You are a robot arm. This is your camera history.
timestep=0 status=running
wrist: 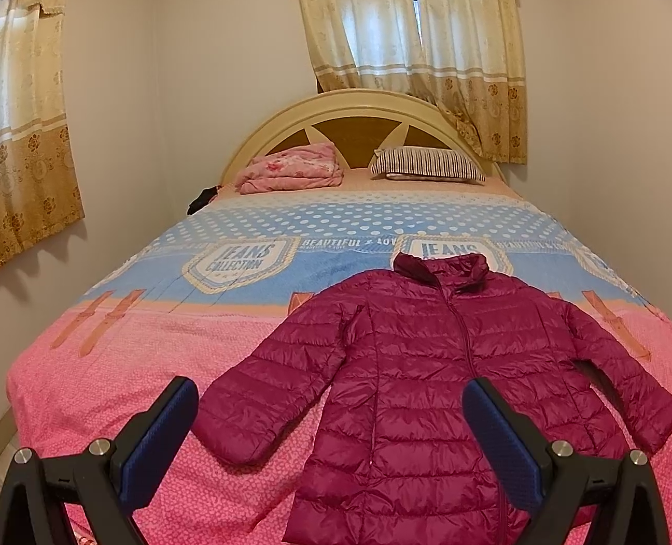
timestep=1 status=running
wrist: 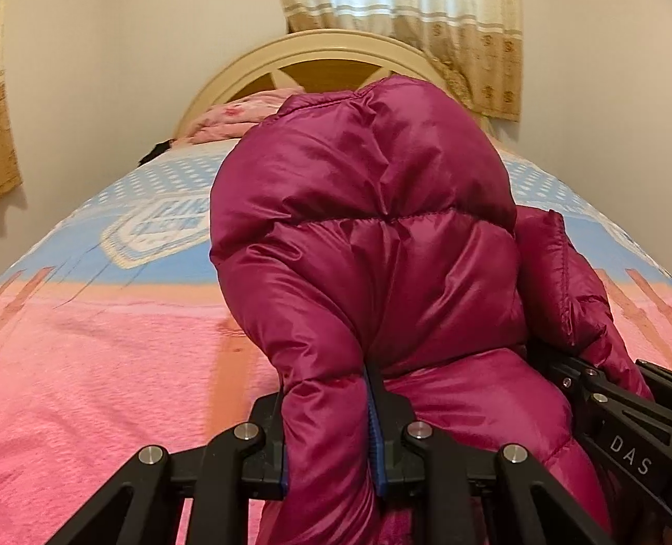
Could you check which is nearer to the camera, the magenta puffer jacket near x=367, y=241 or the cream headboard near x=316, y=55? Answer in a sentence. The magenta puffer jacket is closest.
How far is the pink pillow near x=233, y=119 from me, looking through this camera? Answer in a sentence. I'd say 124.0 cm.
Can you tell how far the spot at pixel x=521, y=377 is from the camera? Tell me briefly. Maybe 13.4 cm.
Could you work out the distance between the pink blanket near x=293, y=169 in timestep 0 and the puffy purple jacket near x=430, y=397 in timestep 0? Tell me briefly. 144.4 cm
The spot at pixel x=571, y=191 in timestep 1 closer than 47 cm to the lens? Nope.
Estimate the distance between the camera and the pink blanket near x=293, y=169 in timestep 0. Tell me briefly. 159.4 cm or so.
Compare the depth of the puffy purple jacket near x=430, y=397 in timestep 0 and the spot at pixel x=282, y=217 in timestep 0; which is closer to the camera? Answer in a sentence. The puffy purple jacket near x=430, y=397 in timestep 0 is in front.
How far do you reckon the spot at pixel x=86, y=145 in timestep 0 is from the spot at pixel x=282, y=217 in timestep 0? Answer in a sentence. It's about 129.8 cm.
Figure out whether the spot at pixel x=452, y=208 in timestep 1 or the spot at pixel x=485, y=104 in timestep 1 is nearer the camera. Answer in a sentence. The spot at pixel x=452, y=208 in timestep 1 is the nearer one.
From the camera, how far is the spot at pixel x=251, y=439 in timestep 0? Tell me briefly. Somewhere near 33.0 cm.
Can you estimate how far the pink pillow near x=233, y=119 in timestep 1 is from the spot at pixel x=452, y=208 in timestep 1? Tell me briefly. Close to 136.2 cm.
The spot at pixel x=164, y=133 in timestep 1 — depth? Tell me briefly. Maybe 168.2 cm.
